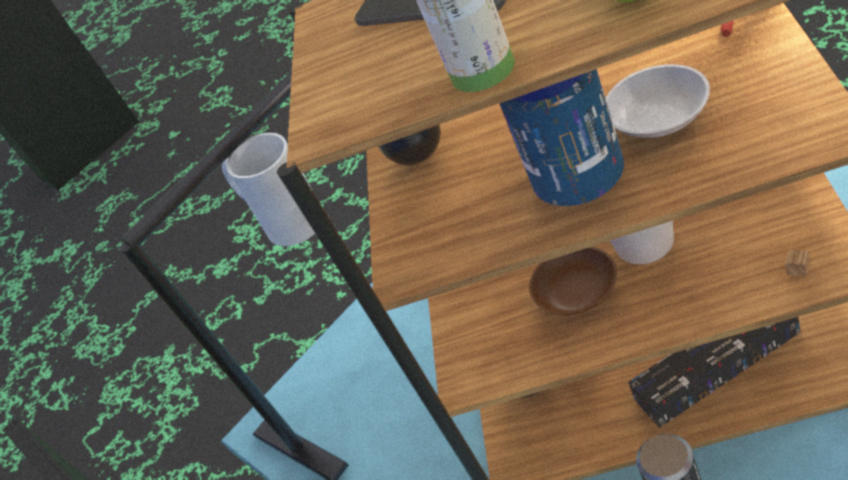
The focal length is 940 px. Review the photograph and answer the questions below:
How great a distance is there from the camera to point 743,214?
3.256 feet

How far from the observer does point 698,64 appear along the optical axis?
91.2 cm

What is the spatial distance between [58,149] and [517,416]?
8.579 ft

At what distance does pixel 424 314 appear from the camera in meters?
1.321

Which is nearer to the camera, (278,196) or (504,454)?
(278,196)

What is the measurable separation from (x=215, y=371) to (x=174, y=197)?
4.847 feet

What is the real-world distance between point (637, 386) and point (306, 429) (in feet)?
1.484

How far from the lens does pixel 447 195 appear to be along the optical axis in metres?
0.914

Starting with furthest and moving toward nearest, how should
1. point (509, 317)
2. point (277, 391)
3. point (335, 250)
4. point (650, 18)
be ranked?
point (277, 391) → point (509, 317) → point (335, 250) → point (650, 18)

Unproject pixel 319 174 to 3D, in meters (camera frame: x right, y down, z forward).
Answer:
(-0.313, -0.196, 2.819)

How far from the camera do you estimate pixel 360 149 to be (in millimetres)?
723

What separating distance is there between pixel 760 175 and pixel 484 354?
346 mm

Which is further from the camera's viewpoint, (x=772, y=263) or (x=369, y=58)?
(x=772, y=263)

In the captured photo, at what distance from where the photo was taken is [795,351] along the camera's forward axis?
3.470ft

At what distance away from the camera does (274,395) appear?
1.318 metres

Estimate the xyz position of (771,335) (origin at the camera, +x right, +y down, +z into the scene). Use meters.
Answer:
(0.388, 0.107, 1.050)

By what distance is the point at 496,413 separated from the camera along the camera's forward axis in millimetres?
1148
